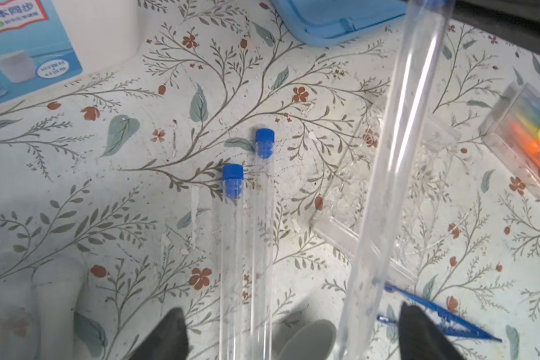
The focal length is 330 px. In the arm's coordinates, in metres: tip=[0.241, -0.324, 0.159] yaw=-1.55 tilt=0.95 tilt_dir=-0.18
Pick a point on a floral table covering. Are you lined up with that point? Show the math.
Floral table covering: at (86, 173)
Spot straight below the gripper: (230, 319)
Offset right in the picture ≈ -0.105 m
Offset up in the picture ≈ 0.084 m
Picture right, in the arm's axes = (cos(yaw), sin(yaw)) = (cos(-1.55), sin(-1.55)) = (0.021, -1.000)
Picture up, in the arm's axes = (-sin(yaw), cos(yaw)) = (1.000, 0.021)
Move = offset right × picture right + offset up × picture up = -0.105 × (0.021, -1.000) + 0.084 × (1.000, 0.021) = (0.082, 0.107) m
Target = tip + move = (0.241, -0.324) + (0.082, 0.107) = (0.323, -0.217) m
Distance to move = √(0.082² + 0.107²) = 0.135 m
Lined up (within 0.02 m)? 0.135 ≥ 0.02, so no
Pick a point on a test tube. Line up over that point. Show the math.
Test tube: at (261, 232)
Spot straight below the gripper: (230, 319)
Offset right in the picture ≈ 0.018 m
Offset up in the picture ≈ 0.054 m
Picture right, in the arm's axes = (cos(yaw), sin(yaw)) = (cos(-1.55), sin(-1.55)) = (0.021, -1.000)
Picture up, in the arm's axes = (-sin(yaw), cos(yaw)) = (1.000, 0.021)
Move = offset right × picture right + offset up × picture up = 0.018 × (0.021, -1.000) + 0.054 × (1.000, 0.021) = (0.054, -0.017) m
Target = tip + move = (0.241, -0.324) + (0.054, -0.017) = (0.295, -0.341) m
Distance to move = √(0.054² + (-0.017)²) = 0.057 m
Already lined up (within 0.02 m)? 0.057 ≥ 0.02, so no
